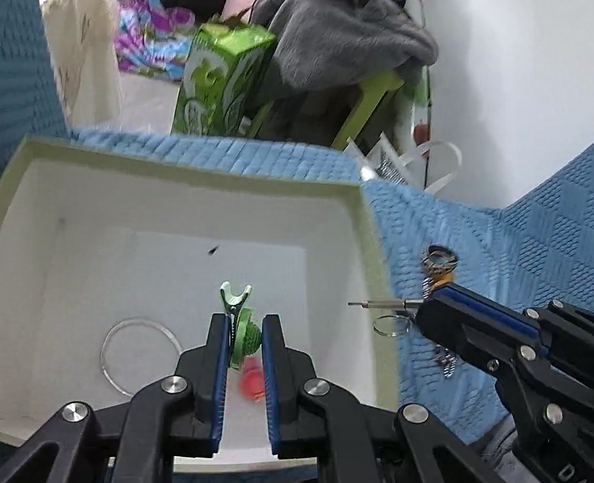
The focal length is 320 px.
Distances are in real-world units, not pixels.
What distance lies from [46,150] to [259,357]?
8.65 inches

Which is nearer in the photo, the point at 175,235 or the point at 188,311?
the point at 188,311

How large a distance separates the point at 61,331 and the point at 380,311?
231 millimetres

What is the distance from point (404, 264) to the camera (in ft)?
1.19

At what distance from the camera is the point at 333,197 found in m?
0.23

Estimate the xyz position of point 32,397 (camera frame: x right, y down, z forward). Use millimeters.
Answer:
(-188, 118, 157)

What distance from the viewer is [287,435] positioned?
2.59 inches

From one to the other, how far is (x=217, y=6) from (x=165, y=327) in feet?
4.24

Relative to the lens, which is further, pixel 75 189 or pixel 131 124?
pixel 131 124

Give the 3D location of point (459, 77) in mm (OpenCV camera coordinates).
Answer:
(442, -419, 693)

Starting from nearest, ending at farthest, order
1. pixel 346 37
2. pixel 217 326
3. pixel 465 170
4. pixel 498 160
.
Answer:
pixel 217 326 → pixel 346 37 → pixel 498 160 → pixel 465 170

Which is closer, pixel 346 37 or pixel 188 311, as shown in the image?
pixel 188 311

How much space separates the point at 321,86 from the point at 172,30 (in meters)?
0.79

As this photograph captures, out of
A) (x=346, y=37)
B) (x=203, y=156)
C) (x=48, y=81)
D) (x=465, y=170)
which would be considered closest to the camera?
(x=48, y=81)

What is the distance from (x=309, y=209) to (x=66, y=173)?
6.99 inches

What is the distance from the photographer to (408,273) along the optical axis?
359 mm

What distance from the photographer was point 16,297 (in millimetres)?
152

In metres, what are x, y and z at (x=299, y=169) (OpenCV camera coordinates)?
(0.004, -0.082, 0.367)

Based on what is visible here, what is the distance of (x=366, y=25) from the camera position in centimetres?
52.1

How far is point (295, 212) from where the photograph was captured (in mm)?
245

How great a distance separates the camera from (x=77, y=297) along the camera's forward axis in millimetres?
209

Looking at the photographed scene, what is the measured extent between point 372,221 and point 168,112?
0.86 metres

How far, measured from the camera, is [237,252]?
0.28m
